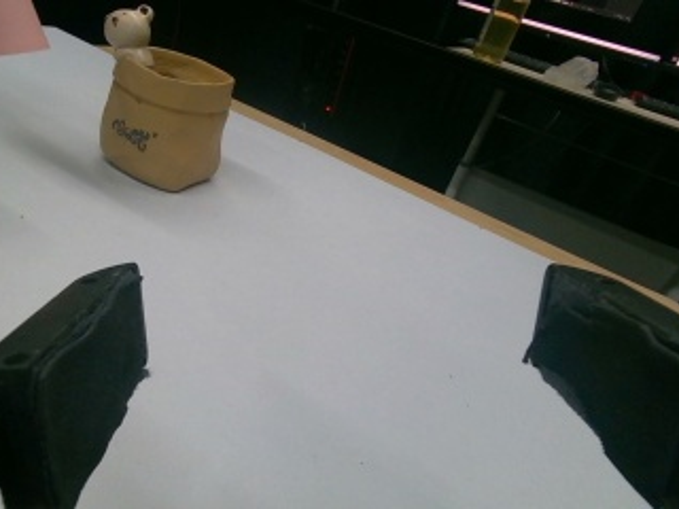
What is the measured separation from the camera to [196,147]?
0.30 meters

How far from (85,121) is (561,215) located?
163.6 cm

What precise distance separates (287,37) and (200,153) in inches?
60.81

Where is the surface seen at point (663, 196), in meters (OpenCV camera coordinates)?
(1.010, -0.183, 1.536)

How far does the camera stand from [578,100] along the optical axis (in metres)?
1.04

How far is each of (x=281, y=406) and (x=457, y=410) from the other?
85 mm

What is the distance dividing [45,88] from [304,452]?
41.0cm

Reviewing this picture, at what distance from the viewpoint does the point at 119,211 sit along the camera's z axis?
271 millimetres

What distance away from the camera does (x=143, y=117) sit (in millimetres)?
283

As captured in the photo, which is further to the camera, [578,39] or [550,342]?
[578,39]

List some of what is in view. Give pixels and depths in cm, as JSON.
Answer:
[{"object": "white table", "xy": [327, 319], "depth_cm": 24.8}, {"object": "tan sack-shaped pot", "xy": [166, 126], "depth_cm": 28.4}]

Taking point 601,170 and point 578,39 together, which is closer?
point 578,39

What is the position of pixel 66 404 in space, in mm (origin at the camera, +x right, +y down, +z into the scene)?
(-38, 21, 60)

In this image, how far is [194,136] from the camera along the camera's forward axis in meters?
0.30

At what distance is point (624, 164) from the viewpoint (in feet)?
4.97

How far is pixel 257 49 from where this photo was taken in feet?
5.61

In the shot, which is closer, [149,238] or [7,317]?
[7,317]

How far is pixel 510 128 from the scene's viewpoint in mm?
1647
